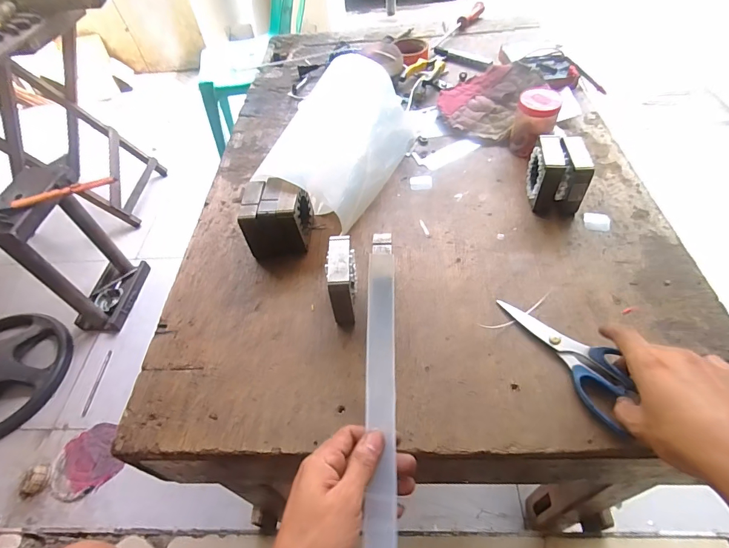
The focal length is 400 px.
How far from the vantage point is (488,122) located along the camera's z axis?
669 mm

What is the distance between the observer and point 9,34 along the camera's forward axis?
3.324 feet

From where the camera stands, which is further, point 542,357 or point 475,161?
point 475,161

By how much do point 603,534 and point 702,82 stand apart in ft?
7.77

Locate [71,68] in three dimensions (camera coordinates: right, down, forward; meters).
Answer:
(-1.032, -0.721, 1.414)

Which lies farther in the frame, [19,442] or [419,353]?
[19,442]

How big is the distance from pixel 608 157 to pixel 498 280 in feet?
1.01

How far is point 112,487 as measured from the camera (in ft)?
3.38

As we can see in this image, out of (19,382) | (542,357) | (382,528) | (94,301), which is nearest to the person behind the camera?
(382,528)

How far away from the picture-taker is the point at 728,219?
1361mm

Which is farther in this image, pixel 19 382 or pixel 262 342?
pixel 19 382

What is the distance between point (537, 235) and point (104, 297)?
1.38 metres

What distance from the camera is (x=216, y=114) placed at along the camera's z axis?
1432 mm

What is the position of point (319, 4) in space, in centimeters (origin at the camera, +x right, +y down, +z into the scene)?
(-25.3, -151.0, 225.5)

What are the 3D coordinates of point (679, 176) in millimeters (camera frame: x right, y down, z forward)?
(1336, -414, 1704)

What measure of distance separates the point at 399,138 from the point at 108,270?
4.009 ft

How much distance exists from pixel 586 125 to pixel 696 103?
1876mm

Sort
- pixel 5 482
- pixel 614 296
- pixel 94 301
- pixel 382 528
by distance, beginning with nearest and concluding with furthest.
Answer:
pixel 382 528, pixel 614 296, pixel 5 482, pixel 94 301

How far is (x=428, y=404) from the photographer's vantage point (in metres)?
0.40

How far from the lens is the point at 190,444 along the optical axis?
0.40m

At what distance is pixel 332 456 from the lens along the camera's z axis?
0.34 metres

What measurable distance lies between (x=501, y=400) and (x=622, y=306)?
185 mm

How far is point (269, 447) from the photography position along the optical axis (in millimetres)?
388
